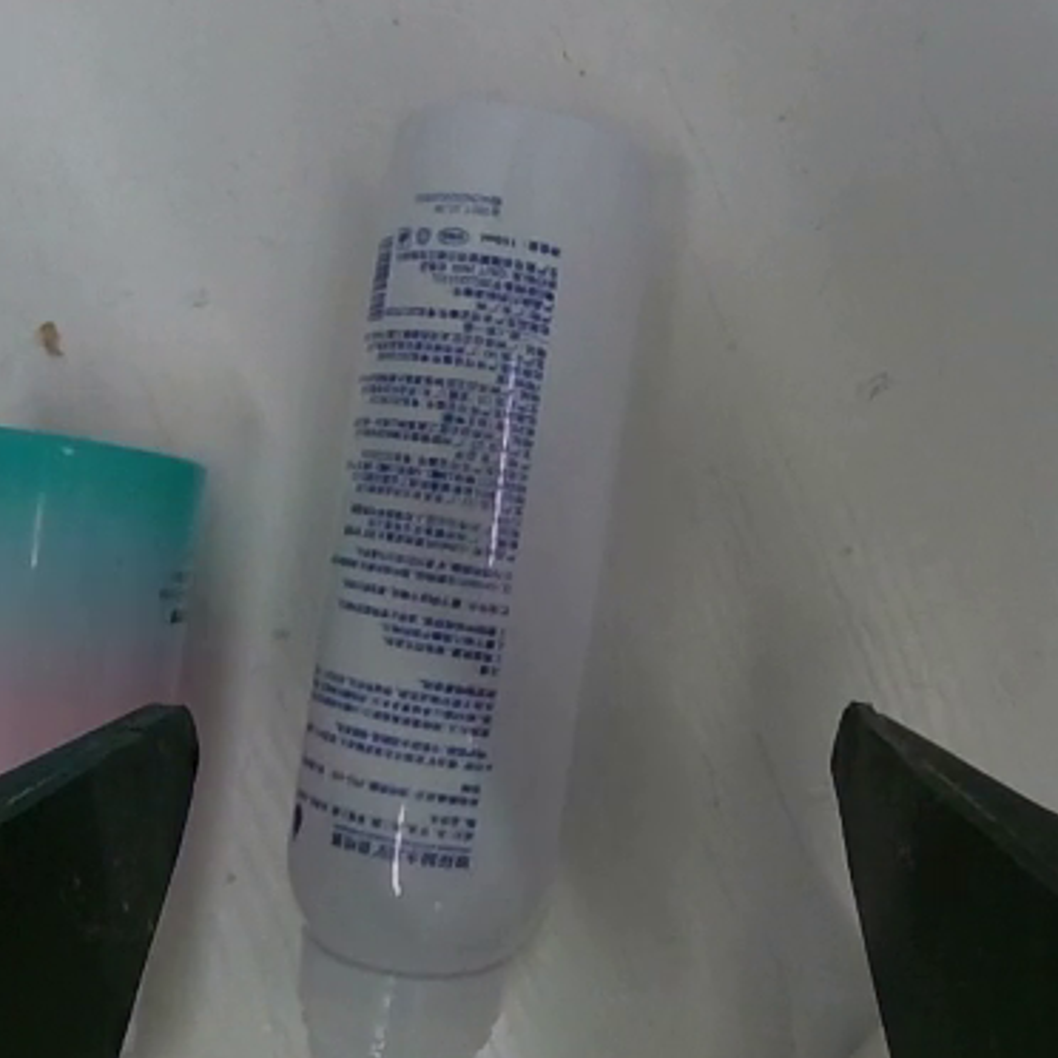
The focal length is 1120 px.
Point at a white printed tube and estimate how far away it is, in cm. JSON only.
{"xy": [510, 265], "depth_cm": 16.0}
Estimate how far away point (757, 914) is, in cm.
20.3
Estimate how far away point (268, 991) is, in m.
0.210
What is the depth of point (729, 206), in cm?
19.8
